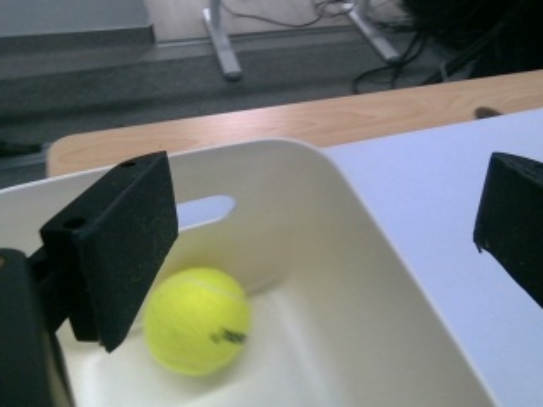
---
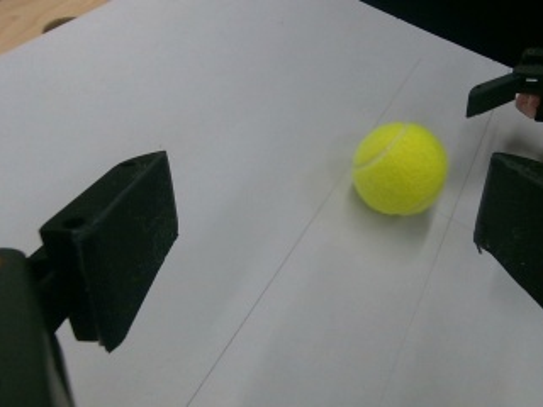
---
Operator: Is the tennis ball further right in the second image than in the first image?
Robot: yes
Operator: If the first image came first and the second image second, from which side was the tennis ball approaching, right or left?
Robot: left
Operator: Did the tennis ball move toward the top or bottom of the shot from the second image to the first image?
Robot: bottom
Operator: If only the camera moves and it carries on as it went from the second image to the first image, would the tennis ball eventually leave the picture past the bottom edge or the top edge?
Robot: the bottom edge
